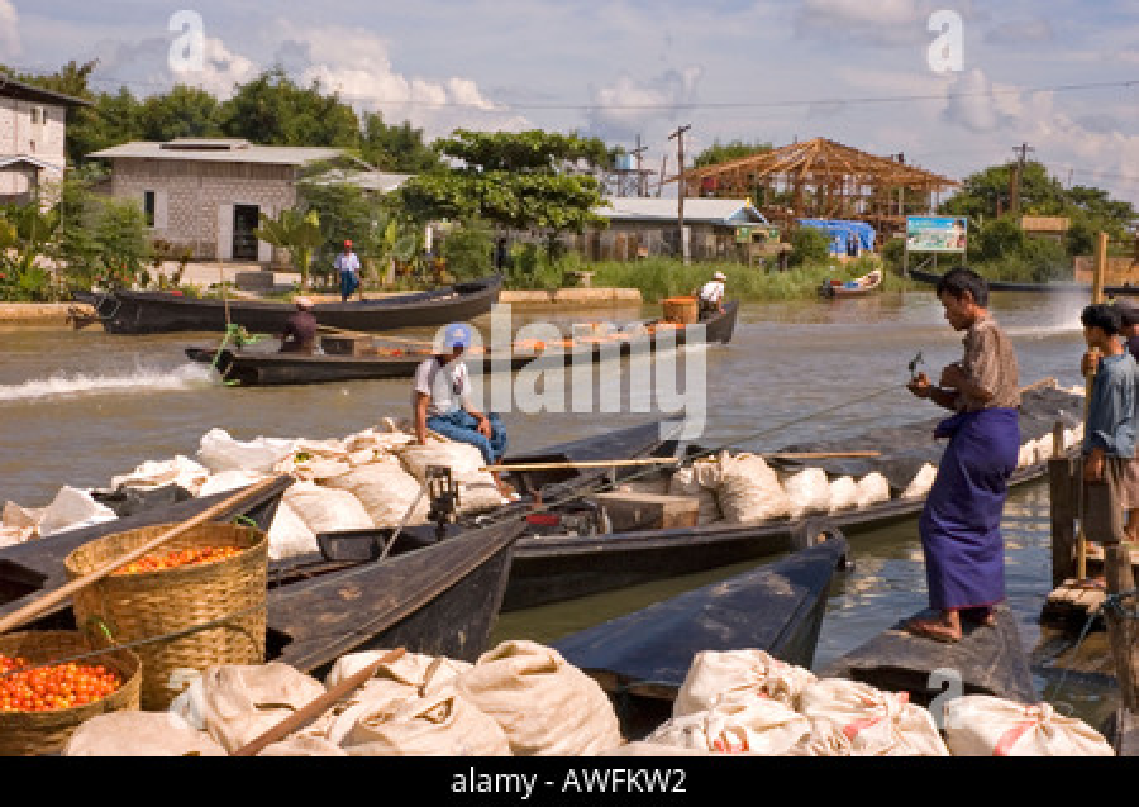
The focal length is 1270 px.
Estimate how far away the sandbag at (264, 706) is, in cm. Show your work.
Edges: (216, 740), (312, 677)
True size: about 35.6 cm
Size in pixels = sqrt((312 - 216)^2 + (740 - 677)^2) = 115 px
Distance from the camera = focal length * true size / size in pixels = 1270 * 35.6 / 115 = 393.1 cm
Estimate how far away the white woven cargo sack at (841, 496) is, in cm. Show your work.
Edges: (843, 475), (843, 510)
True size: about 26.5 cm
Size in pixels = 510 - 475 = 35 px
Distance from the camera = focal length * true size / size in pixels = 1270 * 26.5 / 35 = 961.6 cm
